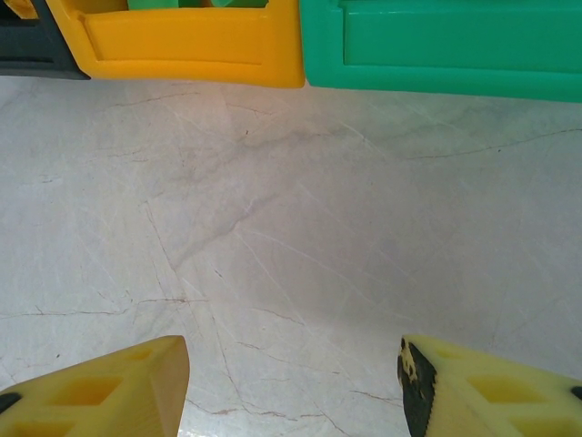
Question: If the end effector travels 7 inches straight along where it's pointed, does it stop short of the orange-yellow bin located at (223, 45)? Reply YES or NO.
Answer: NO

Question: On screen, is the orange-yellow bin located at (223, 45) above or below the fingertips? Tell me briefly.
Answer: The orange-yellow bin located at (223, 45) appears above the fingertips in the picture.

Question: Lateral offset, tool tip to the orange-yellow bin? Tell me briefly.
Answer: Should be 1.1 inches to the left.

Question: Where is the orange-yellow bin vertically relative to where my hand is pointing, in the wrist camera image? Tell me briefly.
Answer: Nudge it 2.8 inches up.

